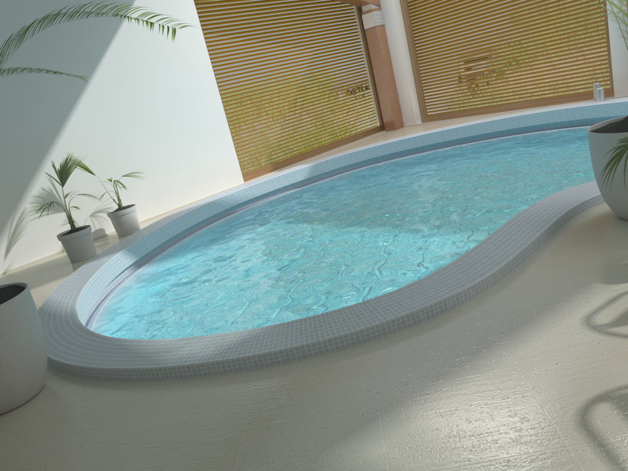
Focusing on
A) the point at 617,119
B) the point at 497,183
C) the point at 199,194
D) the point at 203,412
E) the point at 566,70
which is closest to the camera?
the point at 203,412

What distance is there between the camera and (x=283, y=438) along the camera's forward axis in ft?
7.69

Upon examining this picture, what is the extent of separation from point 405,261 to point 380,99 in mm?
7814

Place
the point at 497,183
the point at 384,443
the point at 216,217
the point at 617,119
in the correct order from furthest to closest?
the point at 216,217
the point at 497,183
the point at 617,119
the point at 384,443

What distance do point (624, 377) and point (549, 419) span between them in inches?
15.8

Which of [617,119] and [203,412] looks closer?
[203,412]

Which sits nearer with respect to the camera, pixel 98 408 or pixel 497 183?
pixel 98 408

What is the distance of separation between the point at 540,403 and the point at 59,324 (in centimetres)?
363

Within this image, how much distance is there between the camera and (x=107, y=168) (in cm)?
797

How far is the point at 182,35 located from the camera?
28.5 feet

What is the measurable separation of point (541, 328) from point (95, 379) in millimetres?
2598

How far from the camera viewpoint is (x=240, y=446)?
2.36 m

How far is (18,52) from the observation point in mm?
7114

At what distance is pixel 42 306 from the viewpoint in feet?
16.1

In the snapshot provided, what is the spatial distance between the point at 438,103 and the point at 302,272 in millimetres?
7871

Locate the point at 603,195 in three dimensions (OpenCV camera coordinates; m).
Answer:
(2.04, -0.28, 3.83)

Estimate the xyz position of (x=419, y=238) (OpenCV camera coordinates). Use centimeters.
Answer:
(103, 3, 529)

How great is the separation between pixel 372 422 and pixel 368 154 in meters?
7.82

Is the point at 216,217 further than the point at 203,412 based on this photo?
Yes

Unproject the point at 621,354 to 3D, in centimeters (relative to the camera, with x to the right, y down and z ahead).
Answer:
(132, 51, 234)

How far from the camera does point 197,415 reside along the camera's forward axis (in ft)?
8.80

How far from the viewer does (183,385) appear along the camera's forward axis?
3015mm

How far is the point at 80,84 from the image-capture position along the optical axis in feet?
25.1
